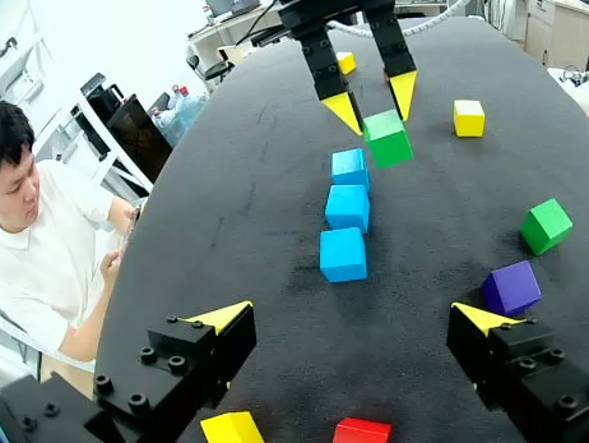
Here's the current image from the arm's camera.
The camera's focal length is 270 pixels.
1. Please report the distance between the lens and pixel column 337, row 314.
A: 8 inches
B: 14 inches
A
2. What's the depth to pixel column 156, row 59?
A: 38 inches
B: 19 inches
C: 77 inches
C
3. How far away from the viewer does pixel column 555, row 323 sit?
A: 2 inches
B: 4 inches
B
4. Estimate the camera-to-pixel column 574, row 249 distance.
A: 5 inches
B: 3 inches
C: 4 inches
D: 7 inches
A
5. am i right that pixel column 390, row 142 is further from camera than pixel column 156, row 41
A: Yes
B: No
B
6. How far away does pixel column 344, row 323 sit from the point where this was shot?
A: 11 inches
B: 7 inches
B
